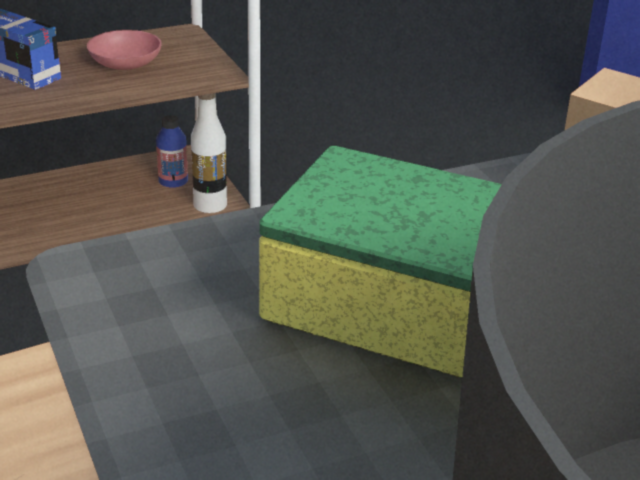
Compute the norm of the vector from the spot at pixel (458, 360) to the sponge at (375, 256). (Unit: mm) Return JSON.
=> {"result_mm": 43}
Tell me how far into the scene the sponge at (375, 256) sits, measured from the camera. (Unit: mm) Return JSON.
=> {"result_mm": 333}
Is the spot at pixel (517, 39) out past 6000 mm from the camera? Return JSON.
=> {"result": false}
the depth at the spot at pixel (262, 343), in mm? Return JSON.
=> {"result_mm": 358}
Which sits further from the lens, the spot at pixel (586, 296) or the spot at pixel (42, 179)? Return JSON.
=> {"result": "spot at pixel (42, 179)"}
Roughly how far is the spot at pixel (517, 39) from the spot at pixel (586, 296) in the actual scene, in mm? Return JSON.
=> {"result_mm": 2477}
